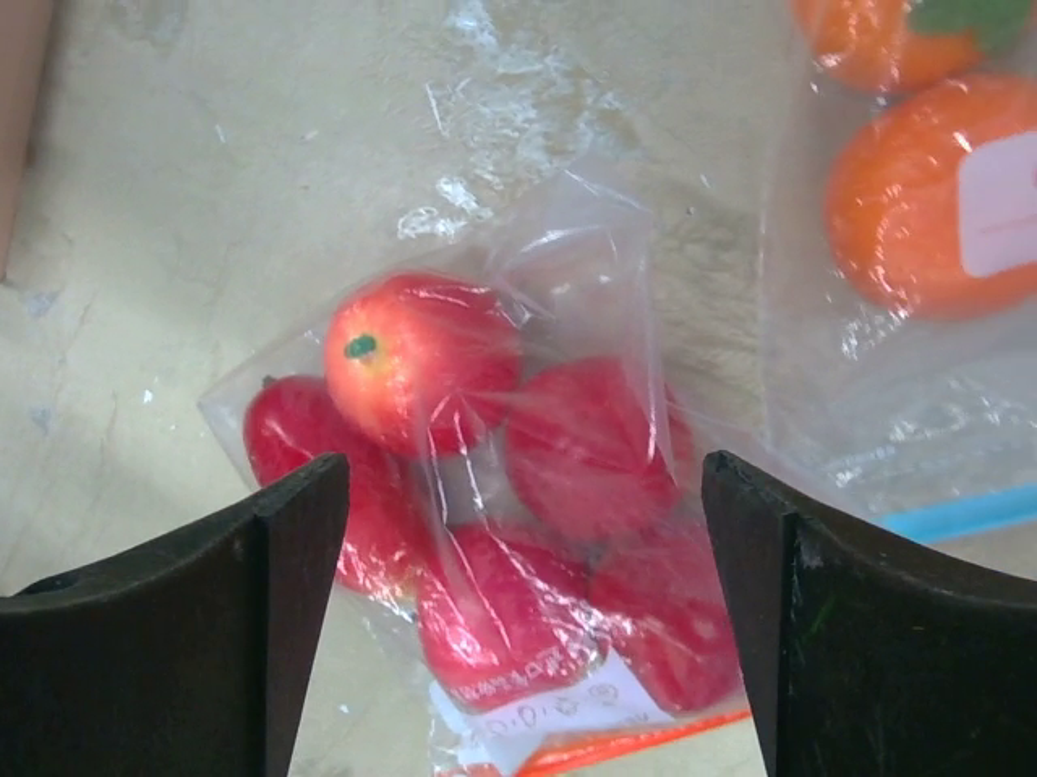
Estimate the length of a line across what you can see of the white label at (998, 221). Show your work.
Physical span: about 3.7 cm
Endpoints: (998, 141), (998, 272)
Span in the image = 272 - 141 = 131 px
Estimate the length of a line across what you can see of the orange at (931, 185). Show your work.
Physical span: about 6.7 cm
Endpoints: (931, 89), (931, 316)
Span in the image = 316 - 89 = 227 px
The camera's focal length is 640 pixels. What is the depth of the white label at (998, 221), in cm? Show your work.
Depth = focal length * physical span / span in the image = 640 * 3.7 / 131 = 18.1 cm
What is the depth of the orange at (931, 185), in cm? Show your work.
Depth = focal length * physical span / span in the image = 640 * 6.7 / 227 = 18.9 cm
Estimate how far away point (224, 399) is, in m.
0.34
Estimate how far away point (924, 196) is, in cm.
18.8
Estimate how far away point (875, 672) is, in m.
0.08
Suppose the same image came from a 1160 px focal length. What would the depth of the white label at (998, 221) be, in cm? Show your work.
Depth = focal length * physical span / span in the image = 1160 * 3.7 / 131 = 32.8 cm
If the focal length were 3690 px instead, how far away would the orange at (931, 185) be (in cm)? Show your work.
Depth = focal length * physical span / span in the image = 3690 * 6.7 / 227 = 108.9 cm
